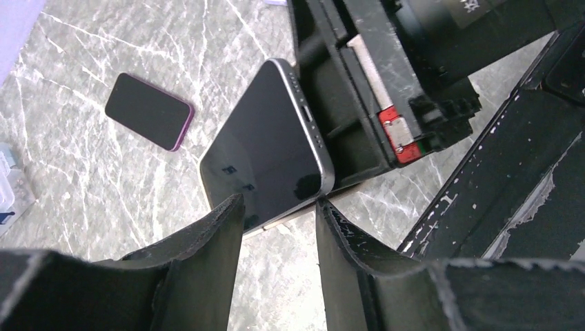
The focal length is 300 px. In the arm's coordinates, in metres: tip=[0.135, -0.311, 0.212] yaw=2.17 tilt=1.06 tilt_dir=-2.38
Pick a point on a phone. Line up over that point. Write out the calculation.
Phone: pixel (143, 108)
Where the gripper would land: (281, 202)
Offset right in the picture: about -0.273 m
Offset up in the picture: about 0.138 m
Picture right, in the arm's axes = (cos(yaw), sin(yaw)) = (cos(2.17), sin(2.17)) = (-0.564, 0.826)
Picture up, in the arm's axes = (-sin(yaw), cos(yaw)) = (-0.826, -0.564)
Move = offset right * picture right + offset up * picture up = -0.273 * (-0.564, 0.826) + 0.138 * (-0.826, -0.564) = (0.040, -0.303) m
Target = tip + move = (0.135, -0.311) + (0.040, -0.303) = (0.175, -0.614) m
Distance to move = sqrt(0.040^2 + (-0.303)^2) = 0.306 m
Lined up already (within 0.02 m)? 0.306 >= 0.02, so no
